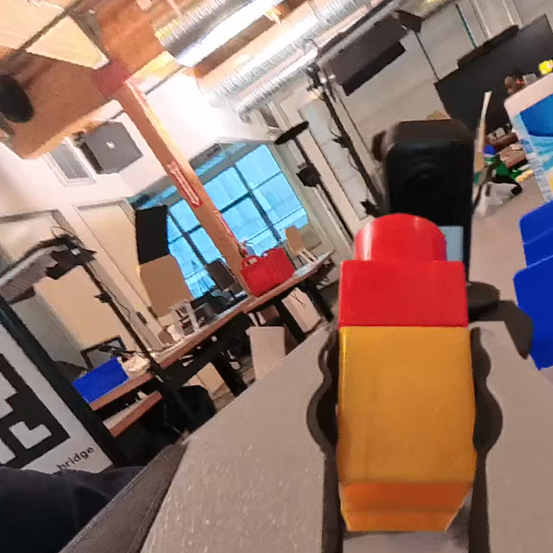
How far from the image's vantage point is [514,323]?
243mm

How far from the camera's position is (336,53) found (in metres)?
1.701

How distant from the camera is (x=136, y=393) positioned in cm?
244.7

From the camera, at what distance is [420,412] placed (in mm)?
115

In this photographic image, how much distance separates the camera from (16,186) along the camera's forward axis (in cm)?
584.1

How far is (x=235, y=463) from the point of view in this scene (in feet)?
0.293
